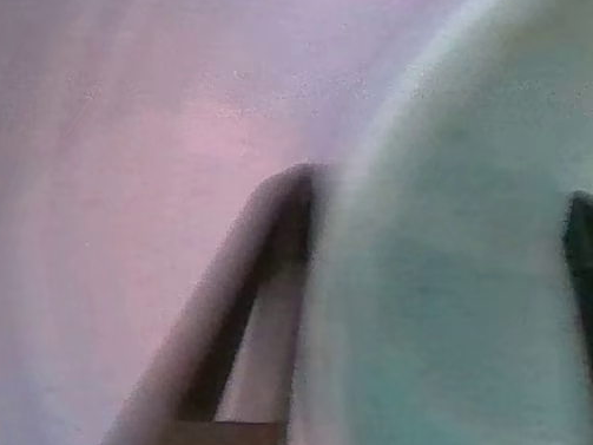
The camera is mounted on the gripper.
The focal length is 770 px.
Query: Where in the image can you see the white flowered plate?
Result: Can't see any white flowered plate
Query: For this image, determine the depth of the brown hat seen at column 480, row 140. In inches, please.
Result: No brown hat in this image
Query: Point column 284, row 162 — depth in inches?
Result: 4.9
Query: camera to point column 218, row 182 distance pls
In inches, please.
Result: 4.9
